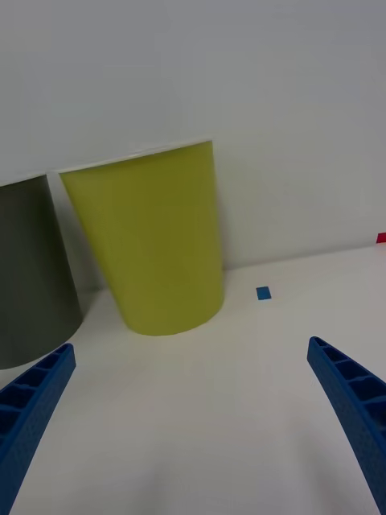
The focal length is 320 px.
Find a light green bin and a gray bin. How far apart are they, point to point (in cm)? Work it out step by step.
Light green bin: pixel (152, 242), depth ≈ 36.0 cm
Gray bin: pixel (27, 269), depth ≈ 39.0 cm
Offset in the image plane ≈ 16.2 cm
Depth offset = 39.0 − 36.0 = 3.0 cm
Distance = √(offset in the image plane² + depth offset²) = √(16.2² + 3.0²) = 16.5 cm
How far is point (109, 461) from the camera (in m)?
0.265
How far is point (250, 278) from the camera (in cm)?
52.0
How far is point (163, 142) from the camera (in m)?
0.485
